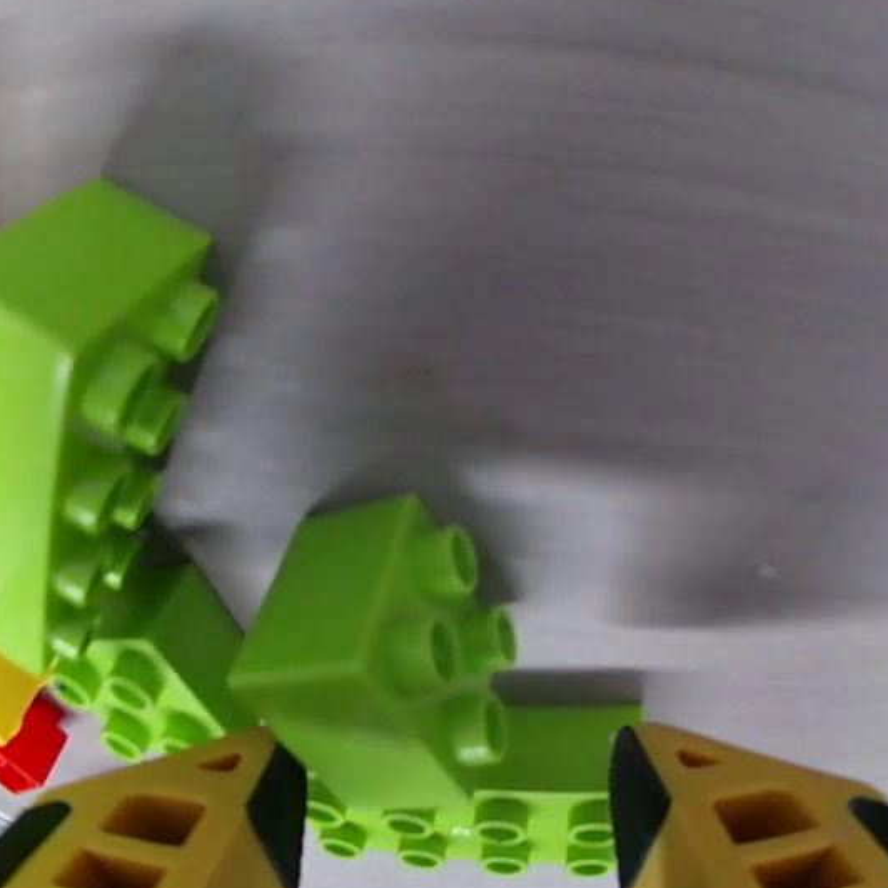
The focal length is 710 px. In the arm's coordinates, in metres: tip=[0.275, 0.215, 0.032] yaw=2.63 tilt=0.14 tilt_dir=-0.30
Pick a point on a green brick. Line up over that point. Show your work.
Green brick: pixel (64, 319)
Going straight down, the gripper lands at: (502, 650)
Offset right in the picture ≈ -0.038 m
Offset up in the picture ≈ 0.067 m
Picture right, in the arm's axes = (cos(yaw), sin(yaw)) = (cos(2.63), sin(2.63)) = (-0.872, 0.490)
Picture up, in the arm's axes = (-sin(yaw), cos(yaw)) = (-0.490, -0.872)
Move = offset right * picture right + offset up * picture up = -0.038 * (-0.872, 0.490) + 0.067 * (-0.490, -0.872) = (0.000, -0.077) m
Target = tip + move = (0.275, 0.215) + (0.000, -0.077) = (0.275, 0.138) m
Length of the move = sqrt(0.000^2 + (-0.077)^2) = 0.077 m
Lined up before the move (within 0.02 m)? 0.077 >= 0.02, so no
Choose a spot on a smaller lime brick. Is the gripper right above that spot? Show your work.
Smaller lime brick: pixel (369, 656)
Going straight down, the gripper lands at: (502, 650)
Offset right in the picture ≈ -0.011 m
Offset up in the picture ≈ 0.033 m
Picture right, in the arm's axes = (cos(yaw), sin(yaw)) = (cos(2.63), sin(2.63)) = (-0.872, 0.490)
Picture up, in the arm's axes = (-sin(yaw), cos(yaw)) = (-0.490, -0.872)
Move = offset right * picture right + offset up * picture up = -0.011 * (-0.872, 0.490) + 0.033 * (-0.490, -0.872) = (-0.007, -0.034) m
Target = tip + move = (0.275, 0.215) + (-0.007, -0.034) = (0.268, 0.181) m
Length of the move = sqrt((-0.007)^2 + (-0.034)^2) = 0.035 m
Lined up (within 0.02 m)? 0.035 >= 0.02, so no
